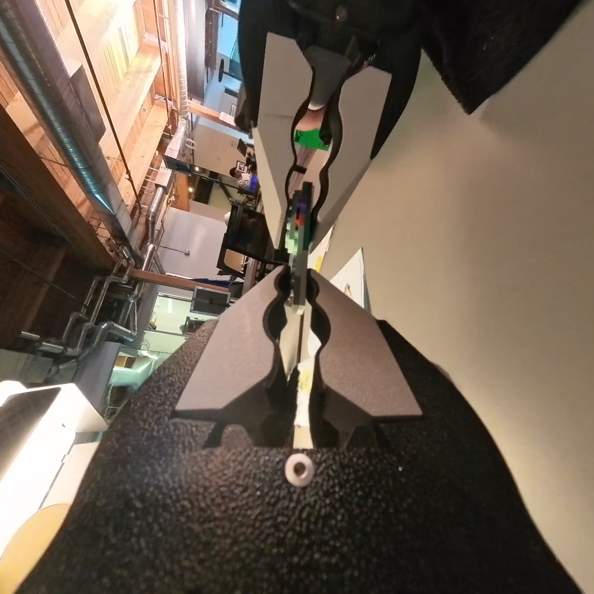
Q1. How far does point column 19, row 40 lie from the point of view of this shot, in metres? Just the number.
A1. 1.797

Q2. So how far is point column 19, row 40 from point column 392, row 50, in metres? Just the number.
A2. 3.157

Q3. Point column 392, row 50 nearer to the lens than point column 5, row 92? Return a boolean.
A3. true

Q4. How much distance separates the camera from point column 555, row 135, in metres? Just the number.
A4. 0.161

Q5. Is point column 339, row 13 at a shallower depth than point column 197, row 441? Return a boolean.
A5. false

Q6. What's the 3D distance point column 524, row 361 to point column 339, row 13, in metres? Just the number.
A6. 0.213

Q7. How far is point column 524, row 361 from where the picture was taken, in metres? Just the number.
A7. 0.152

